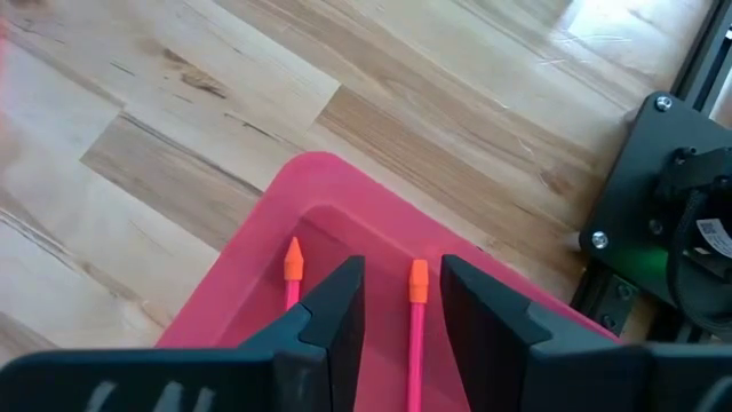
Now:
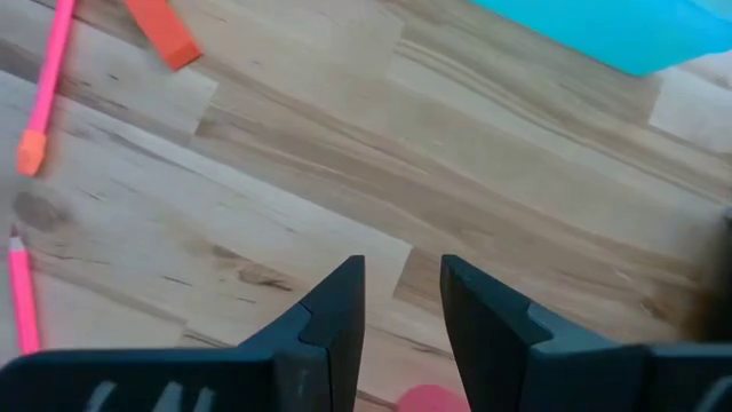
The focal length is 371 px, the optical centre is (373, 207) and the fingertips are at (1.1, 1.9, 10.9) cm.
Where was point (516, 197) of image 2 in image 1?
[441, 64]
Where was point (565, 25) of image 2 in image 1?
out of view
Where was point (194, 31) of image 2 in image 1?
out of view
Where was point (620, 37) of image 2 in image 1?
out of view
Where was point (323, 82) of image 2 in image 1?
out of view
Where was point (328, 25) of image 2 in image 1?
out of view
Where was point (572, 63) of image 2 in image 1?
out of view
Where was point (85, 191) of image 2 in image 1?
out of view
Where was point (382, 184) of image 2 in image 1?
[325, 30]
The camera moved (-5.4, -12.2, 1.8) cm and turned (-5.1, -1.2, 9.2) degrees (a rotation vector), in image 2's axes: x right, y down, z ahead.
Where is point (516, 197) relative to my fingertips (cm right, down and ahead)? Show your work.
Same point in image 1: (441, 64)
Lens distortion: small
With the camera's turn undone = (441, 64) rotated by (5.1, 1.2, -9.2) degrees = (424, 14)
Parallax in y = 14 - 197 = -183 px
Pixels from centre = 14 - 207 = -193 px
Depth = (focal length × move down - pixels from centre × move ahead) / parallax = (371 × (-12.2) - (-193) × 1.8) / (-183) = (-4526.2 - (-347.4)) / (-183) = -4178.8 / (-183) = 22.8 cm
Right of the camera = (x - centre x) × depth / focal length = (516 - 373) × 22.8 / 371 = 8.8 cm
Down from the camera = (y - centre y) × depth / focal length = (197 - 207) × 22.8 / 371 = -0.6 cm
Offset = (right, down, depth) - fingertips = (8.8, -0.6, 22.8) - (1.1, 1.9, 10.9) = (7.7, -2.5, 11.9) cm
Between the fingers? no
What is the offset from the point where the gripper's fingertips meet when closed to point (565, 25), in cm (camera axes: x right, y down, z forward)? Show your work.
Same point in image 1: out of view, so can't triangulate
Estimated depth ≈ 22.5 cm
Right of the camera ≈ 11.8 cm
Down from the camera ≈ -11.1 cm
Offset = (right, down, depth) - fingertips = (11.8, -11.1, 22.5) - (1.1, 1.9, 10.9) = (10.7, -13.0, 11.6) cm
Between the fingers? no
